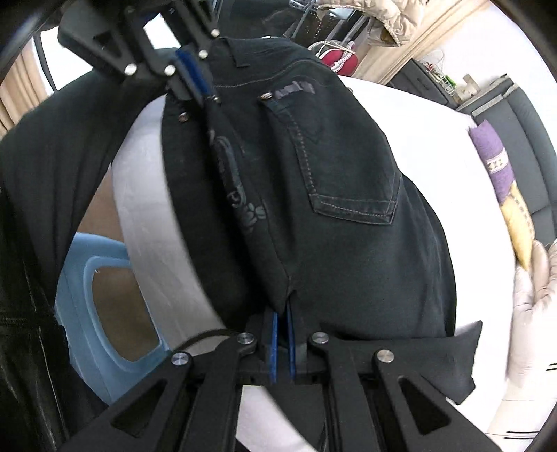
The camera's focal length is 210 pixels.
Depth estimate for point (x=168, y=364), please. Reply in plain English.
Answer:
The picture puts point (x=168, y=364) at a depth of 63 millimeters.
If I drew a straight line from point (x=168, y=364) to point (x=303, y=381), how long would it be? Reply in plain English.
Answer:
The direct distance between point (x=168, y=364) and point (x=303, y=381) works out to 52 millimeters.
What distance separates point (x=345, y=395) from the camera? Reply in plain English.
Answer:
Looking through the camera, point (x=345, y=395) is about 52 millimeters away.
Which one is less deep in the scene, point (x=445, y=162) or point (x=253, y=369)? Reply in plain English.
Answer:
From the camera's viewpoint, the closer of point (x=445, y=162) and point (x=253, y=369) is point (x=253, y=369).
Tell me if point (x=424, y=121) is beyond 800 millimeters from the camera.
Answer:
No.
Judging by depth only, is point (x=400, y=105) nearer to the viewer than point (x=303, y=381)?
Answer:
No.
